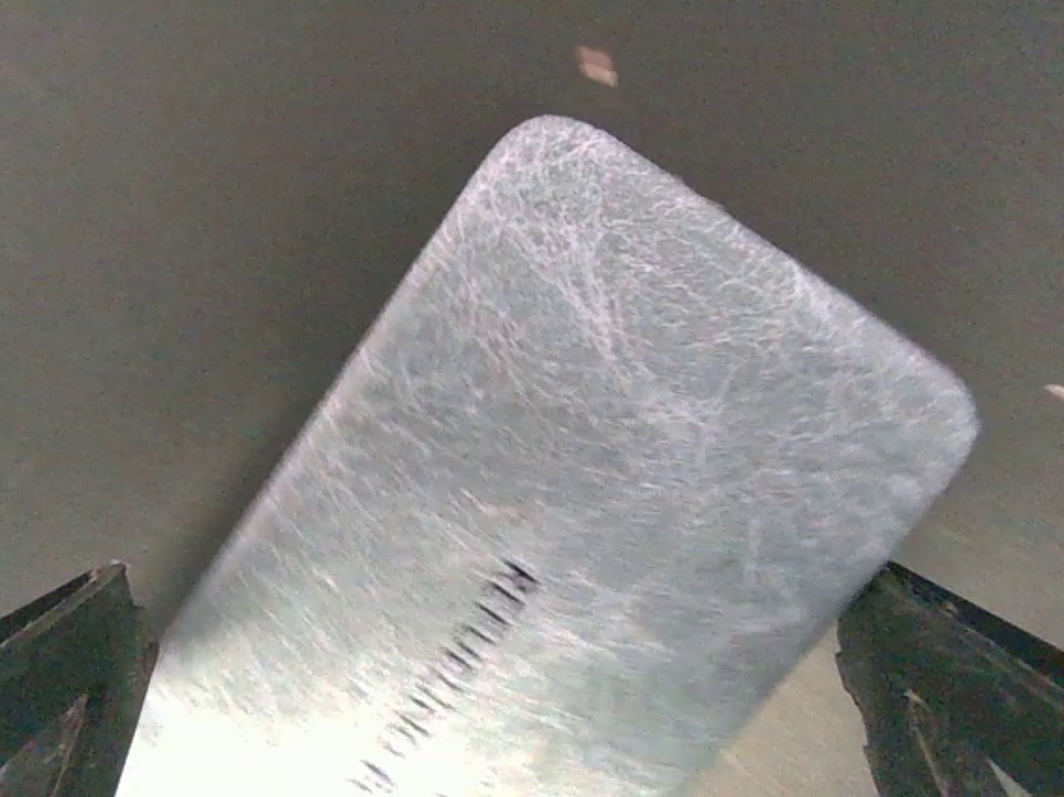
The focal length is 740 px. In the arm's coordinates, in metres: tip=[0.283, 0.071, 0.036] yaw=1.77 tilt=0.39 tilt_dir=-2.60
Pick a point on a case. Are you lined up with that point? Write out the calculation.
Case: pixel (593, 497)
Where the gripper would land: (494, 604)
Offset right in the picture: about 0.013 m
Offset up in the picture: about 0.016 m
Picture right, in the arm's axes = (cos(yaw), sin(yaw)) = (cos(1.77), sin(1.77)) = (-0.198, 0.980)
Picture up, in the arm's axes = (-sin(yaw), cos(yaw)) = (-0.980, -0.198)
Move = offset right * picture right + offset up * picture up = 0.013 * (-0.198, 0.980) + 0.016 * (-0.980, -0.198) = (-0.018, 0.010) m
Target = tip + move = (0.283, 0.071) + (-0.018, 0.010) = (0.265, 0.081) m
Length of the move = sqrt((-0.018)^2 + 0.010^2) = 0.021 m
Lined up (within 0.02 m)? 0.021 >= 0.02, so no
